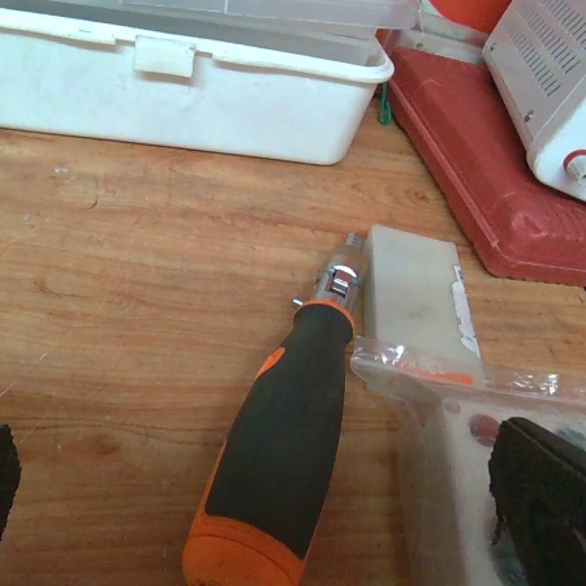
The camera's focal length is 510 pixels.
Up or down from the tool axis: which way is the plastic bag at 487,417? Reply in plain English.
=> To aim directly at the plastic bag at 487,417, the end effector must shift, in its own frame, down.
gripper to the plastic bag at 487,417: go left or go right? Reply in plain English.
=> To grasp the plastic bag at 487,417, the jaws have to slide right.
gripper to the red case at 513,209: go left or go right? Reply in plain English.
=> To grasp the red case at 513,209, the jaws have to slide right.
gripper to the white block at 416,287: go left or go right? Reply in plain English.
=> To grasp the white block at 416,287, the jaws have to slide right.
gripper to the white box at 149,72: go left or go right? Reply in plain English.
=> To grasp the white box at 149,72, the jaws have to slide left.
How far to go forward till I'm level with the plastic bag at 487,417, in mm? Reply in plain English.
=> Along the gripper's pointing direction, the plastic bag at 487,417 lies ahead of the fingertips by 66 millimeters.
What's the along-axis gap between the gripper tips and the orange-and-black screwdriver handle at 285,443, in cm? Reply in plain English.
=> Looking down the gripper's axis, the fingertips are behind the orange-and-black screwdriver handle at 285,443 by 4.6 centimeters.
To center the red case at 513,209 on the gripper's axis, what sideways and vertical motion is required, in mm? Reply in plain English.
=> To line the gripper up with the red case at 513,209 in its own frame, it should move 139 millimeters right and 20 millimeters down.
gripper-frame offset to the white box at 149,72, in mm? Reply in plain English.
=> Using the gripper's own axes, the move from the fingertips to the white box at 149,72 is 59 millimeters left, 45 millimeters up and 223 millimeters forward.
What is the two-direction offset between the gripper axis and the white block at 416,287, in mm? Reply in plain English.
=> To line the gripper up with the white block at 416,287 in its own frame, it should move 78 millimeters right and 45 millimeters down.
